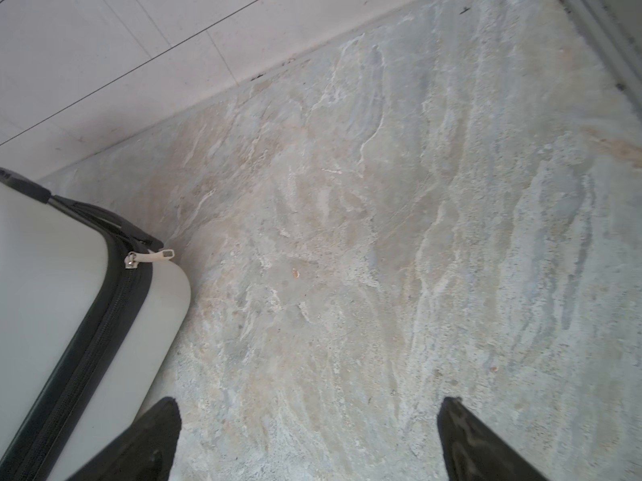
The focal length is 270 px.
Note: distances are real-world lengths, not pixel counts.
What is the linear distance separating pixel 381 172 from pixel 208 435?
334 mm

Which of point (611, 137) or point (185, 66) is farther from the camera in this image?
point (185, 66)

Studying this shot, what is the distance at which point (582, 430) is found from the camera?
0.680ft

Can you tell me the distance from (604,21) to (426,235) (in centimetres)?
27.0

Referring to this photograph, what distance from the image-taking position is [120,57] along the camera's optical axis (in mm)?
407

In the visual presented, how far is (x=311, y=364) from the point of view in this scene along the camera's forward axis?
0.271 meters

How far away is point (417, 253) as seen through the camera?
28.2cm

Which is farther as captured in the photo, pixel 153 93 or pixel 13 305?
pixel 153 93

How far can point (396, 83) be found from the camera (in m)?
0.361

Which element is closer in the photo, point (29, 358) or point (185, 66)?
point (29, 358)

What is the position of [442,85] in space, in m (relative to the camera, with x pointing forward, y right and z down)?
(0.342, 0.141, -0.168)

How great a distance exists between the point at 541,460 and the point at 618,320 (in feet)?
0.387

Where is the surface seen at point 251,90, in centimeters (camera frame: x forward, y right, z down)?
(43.5, -11.2, -21.9)

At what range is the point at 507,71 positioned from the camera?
0.325 meters

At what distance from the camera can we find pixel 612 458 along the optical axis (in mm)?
198

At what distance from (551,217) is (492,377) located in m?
0.145

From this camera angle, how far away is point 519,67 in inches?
12.70
